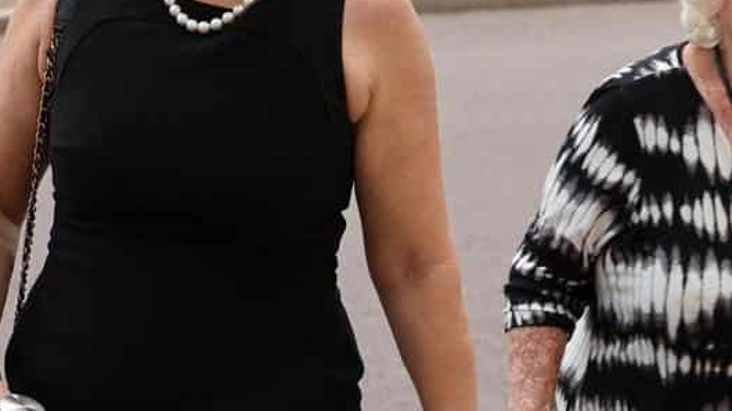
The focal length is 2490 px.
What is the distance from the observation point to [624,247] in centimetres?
338

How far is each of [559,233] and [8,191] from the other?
0.83m

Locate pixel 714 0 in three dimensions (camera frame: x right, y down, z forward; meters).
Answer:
(0.48, -0.28, 3.44)

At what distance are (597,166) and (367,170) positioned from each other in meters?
0.65

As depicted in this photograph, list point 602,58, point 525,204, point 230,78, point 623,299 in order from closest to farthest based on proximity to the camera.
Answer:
point 230,78
point 623,299
point 525,204
point 602,58

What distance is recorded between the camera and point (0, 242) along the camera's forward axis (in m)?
2.89

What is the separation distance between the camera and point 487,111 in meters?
9.95

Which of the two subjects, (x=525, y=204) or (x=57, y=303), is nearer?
(x=57, y=303)

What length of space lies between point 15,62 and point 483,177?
595 cm

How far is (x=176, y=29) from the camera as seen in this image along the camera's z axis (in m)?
2.72

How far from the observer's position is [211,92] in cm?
269

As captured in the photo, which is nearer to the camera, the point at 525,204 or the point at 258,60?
the point at 258,60

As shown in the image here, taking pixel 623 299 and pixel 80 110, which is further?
pixel 623 299

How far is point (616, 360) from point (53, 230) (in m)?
0.91

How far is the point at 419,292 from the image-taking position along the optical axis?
9.30 feet

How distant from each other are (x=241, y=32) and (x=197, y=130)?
0.13 meters

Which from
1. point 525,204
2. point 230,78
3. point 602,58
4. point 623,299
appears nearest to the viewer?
point 230,78

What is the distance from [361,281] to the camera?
7.46m

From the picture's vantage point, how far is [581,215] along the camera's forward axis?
11.0 feet

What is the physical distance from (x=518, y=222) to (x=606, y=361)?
467cm

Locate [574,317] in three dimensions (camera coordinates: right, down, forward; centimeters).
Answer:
(29, 15, 341)

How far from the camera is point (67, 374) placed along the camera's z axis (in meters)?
2.72

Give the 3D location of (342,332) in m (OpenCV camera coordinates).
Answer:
(-0.03, 0.14, 2.80)
